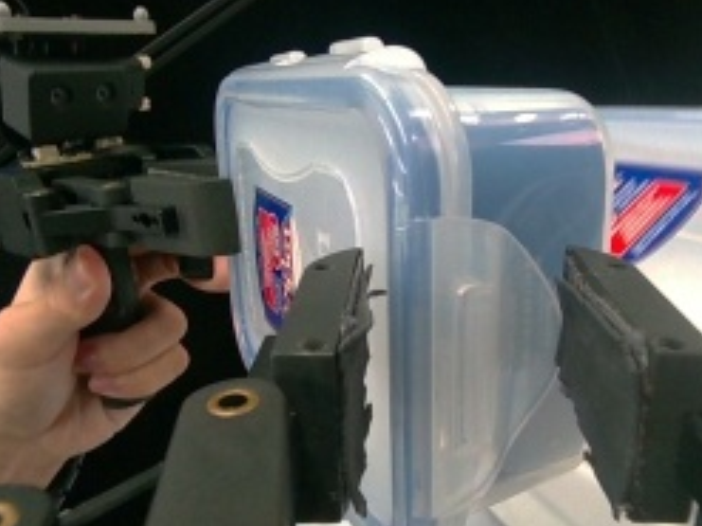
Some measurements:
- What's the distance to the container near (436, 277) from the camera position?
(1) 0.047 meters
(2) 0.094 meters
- (2) 0.094 meters
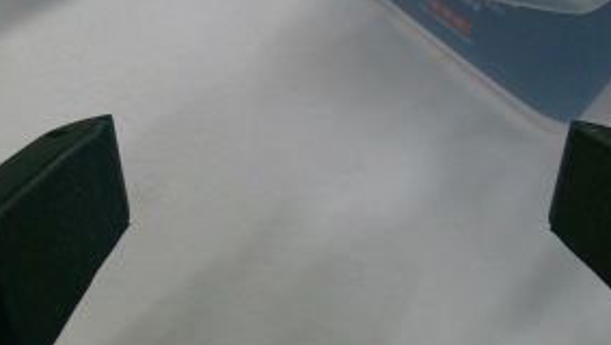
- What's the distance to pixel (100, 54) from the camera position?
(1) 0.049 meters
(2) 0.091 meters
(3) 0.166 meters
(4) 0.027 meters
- (3) 0.166 meters
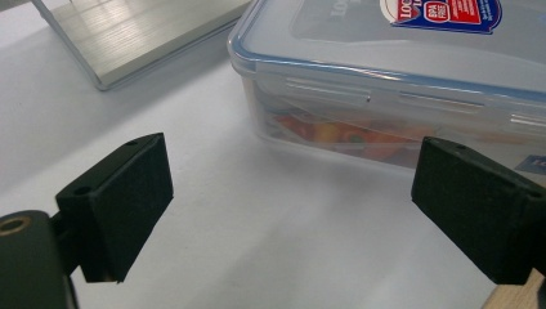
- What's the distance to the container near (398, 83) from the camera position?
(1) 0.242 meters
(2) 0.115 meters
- (2) 0.115 meters
